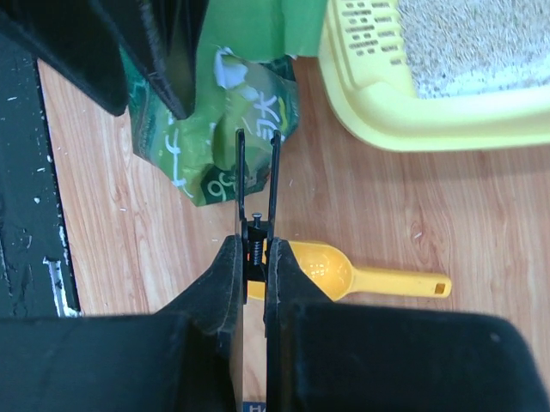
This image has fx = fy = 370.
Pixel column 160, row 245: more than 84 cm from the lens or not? no
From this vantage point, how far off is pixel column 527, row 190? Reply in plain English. Its depth is about 40.8 cm.
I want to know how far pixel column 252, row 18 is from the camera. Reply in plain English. Approximately 19.5 cm.
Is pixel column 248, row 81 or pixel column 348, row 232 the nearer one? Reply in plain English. Pretty sure it's pixel column 248, row 81.
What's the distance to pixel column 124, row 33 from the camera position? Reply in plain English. That's 11.2 cm.
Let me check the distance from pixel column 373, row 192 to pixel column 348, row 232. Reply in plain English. Around 4.9 cm.
